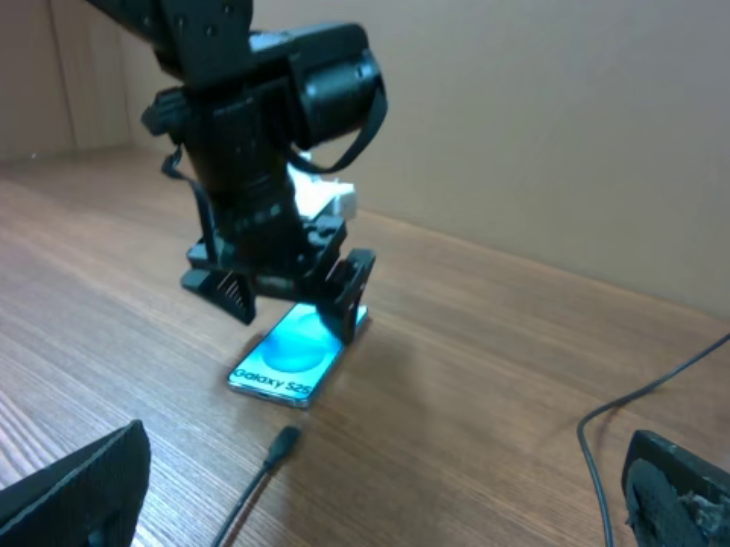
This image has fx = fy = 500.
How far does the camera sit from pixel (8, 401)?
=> 13.8 inches.
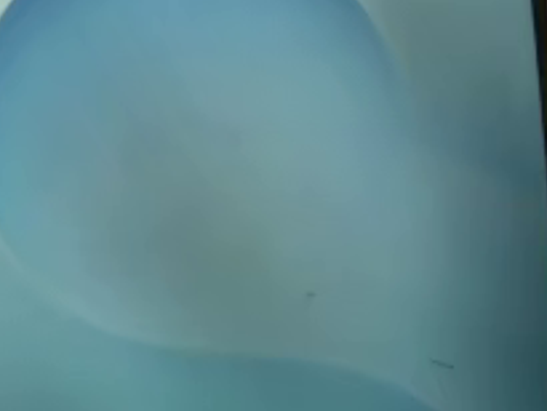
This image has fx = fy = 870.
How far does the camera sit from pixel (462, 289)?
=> 3.7 inches.
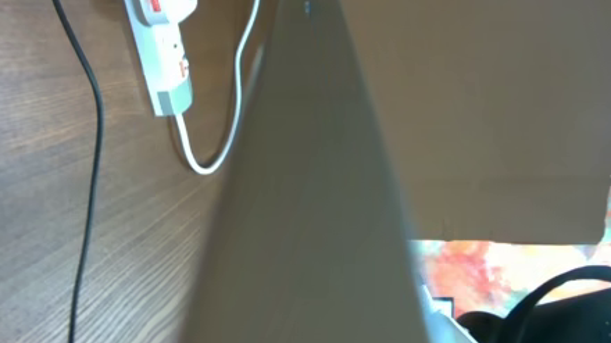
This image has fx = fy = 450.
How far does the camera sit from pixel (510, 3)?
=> 30.7 inches.
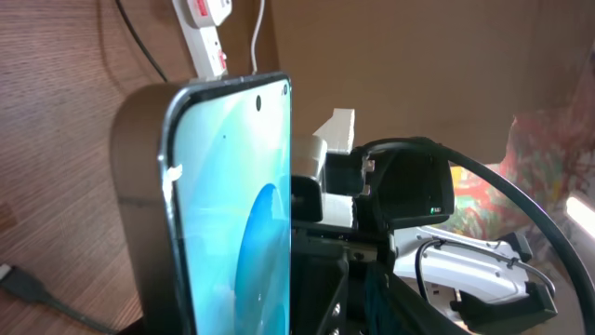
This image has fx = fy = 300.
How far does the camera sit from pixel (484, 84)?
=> 30.9 inches.
